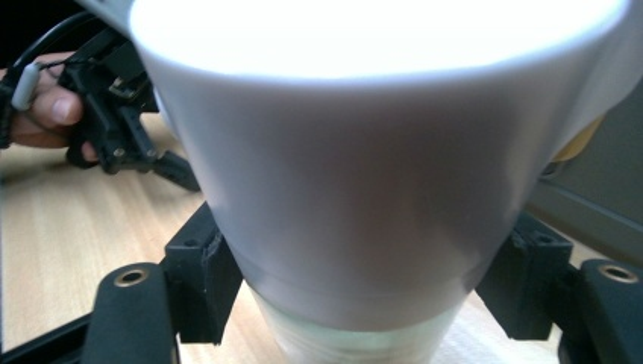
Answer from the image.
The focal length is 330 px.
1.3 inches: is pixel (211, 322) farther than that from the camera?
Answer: Yep.
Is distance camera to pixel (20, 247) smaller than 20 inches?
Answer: Yep.
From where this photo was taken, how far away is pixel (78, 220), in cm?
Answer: 25.7 centimeters.
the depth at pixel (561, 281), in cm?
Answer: 7.1 centimeters.
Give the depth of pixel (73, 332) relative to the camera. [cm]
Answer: 6.2 centimeters.
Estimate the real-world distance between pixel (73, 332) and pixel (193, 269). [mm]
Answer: 24 millimeters.
